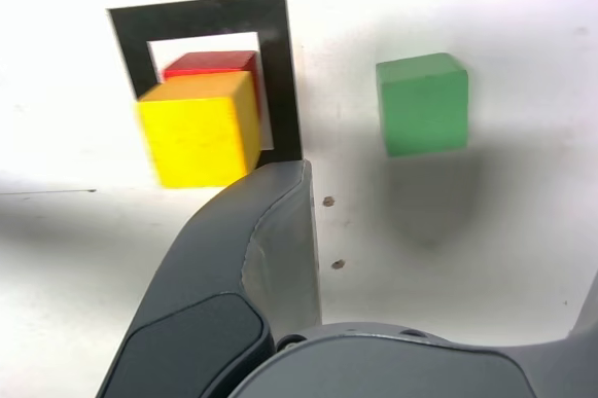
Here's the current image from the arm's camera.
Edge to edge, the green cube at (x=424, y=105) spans 4.2 cm.
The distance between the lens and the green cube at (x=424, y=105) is 19.5 cm.
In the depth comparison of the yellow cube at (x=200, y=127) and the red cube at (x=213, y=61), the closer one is the yellow cube.
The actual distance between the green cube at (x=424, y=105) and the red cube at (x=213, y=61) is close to 10.8 cm.
